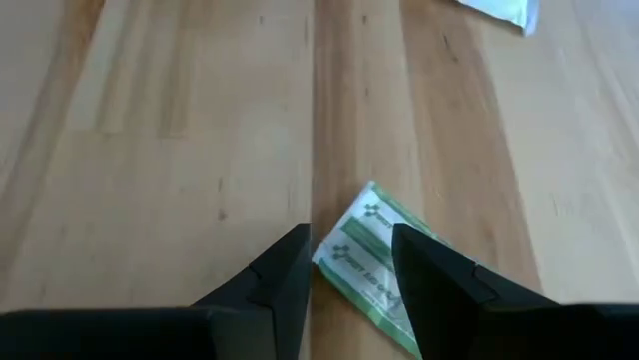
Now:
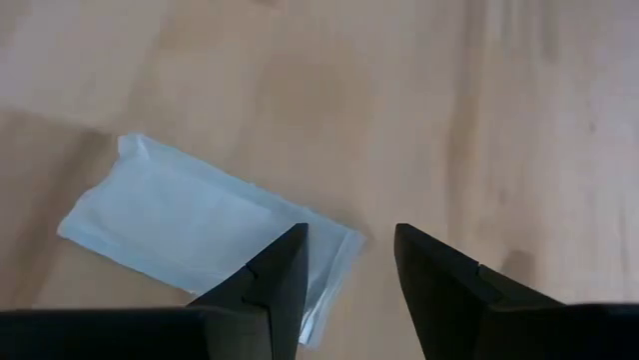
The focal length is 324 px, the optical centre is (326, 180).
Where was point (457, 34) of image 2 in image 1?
[9, 133]
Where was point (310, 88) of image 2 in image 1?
out of view
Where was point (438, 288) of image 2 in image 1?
on the gripper
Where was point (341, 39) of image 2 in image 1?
out of view
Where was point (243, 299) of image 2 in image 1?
on the gripper
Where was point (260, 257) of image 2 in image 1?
on the gripper
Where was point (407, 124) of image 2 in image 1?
out of view
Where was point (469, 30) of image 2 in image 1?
[32, 123]
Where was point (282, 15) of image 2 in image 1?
out of view
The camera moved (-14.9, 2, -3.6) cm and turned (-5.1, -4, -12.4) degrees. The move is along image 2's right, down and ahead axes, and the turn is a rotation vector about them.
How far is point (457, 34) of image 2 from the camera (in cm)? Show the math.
Same point in image 1: (9, 133)
Lens distortion: small
With the camera's turn undone = (9, 133) rotated by (5.1, 4, 12.4) degrees = (63, 44)
Disparity in x = 63 - 457 = -394 px
Pixels from centre = 63 - 326 = -263 px
Depth = (focal length * move right - pixels from centre * move ahead) / disparity = (324 * (-14.9) - (-263) * (-3.6)) / (-394) = (-4827.6 - 946.8) / (-394) = -5774.4 / (-394) = 14.7 cm
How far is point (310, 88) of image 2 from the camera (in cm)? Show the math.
Same point in image 1: out of view, so can't triangulate
Depth by eye: about 12.5 cm
